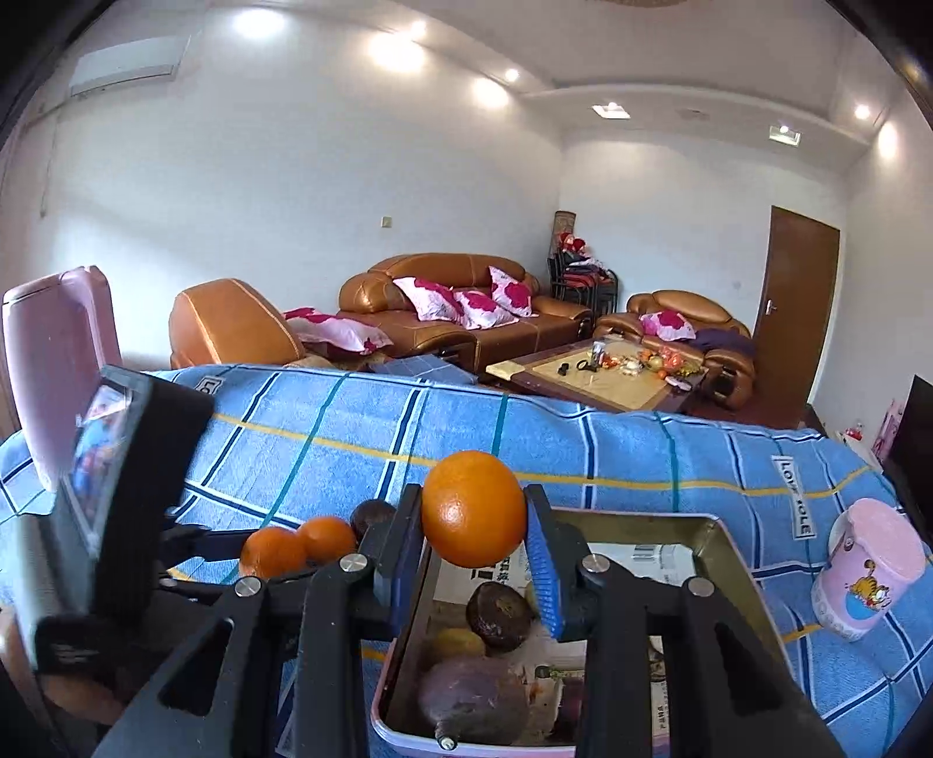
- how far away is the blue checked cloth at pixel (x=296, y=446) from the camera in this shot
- 278 millimetres
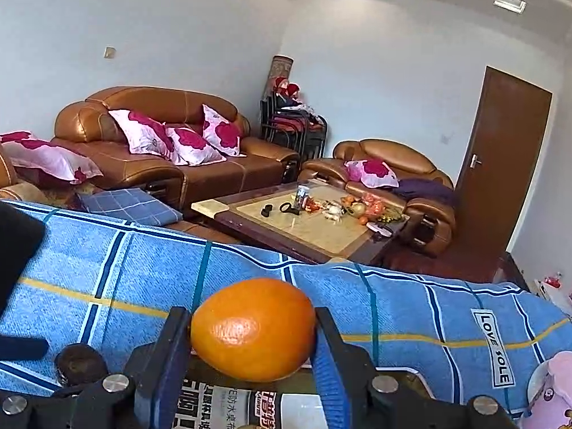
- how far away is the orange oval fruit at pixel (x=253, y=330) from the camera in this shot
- 98 millimetres
